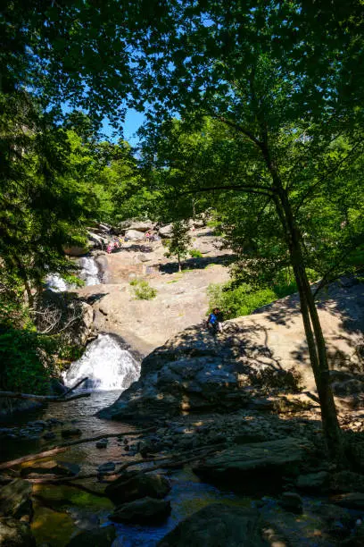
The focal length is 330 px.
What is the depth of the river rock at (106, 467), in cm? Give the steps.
Edge pixels: (97, 469), (116, 465)
Actual span ≈ 35.4 cm
Span in the image = √((116 − 97)² + (469 − 465)²) = 19 px
Depth = focal length × actual span ÷ span in the image = 330 × 35.4 ÷ 19 = 614.8 cm
